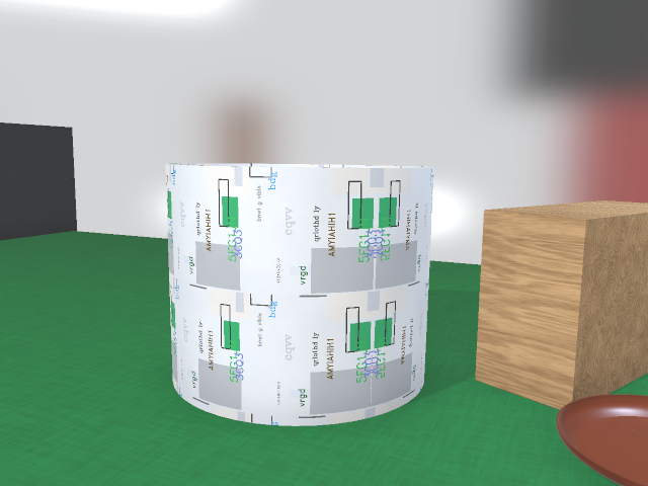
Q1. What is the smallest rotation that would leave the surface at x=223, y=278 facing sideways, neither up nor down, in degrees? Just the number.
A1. 0

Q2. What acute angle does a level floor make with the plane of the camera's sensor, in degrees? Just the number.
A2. 82

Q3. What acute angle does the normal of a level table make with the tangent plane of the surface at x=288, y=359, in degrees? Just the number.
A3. 0

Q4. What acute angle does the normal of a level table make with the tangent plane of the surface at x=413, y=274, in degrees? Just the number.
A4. 0

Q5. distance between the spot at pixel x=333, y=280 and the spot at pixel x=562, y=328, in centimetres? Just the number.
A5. 18.9

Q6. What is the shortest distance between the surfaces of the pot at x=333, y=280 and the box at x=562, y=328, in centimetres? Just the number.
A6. 4.4

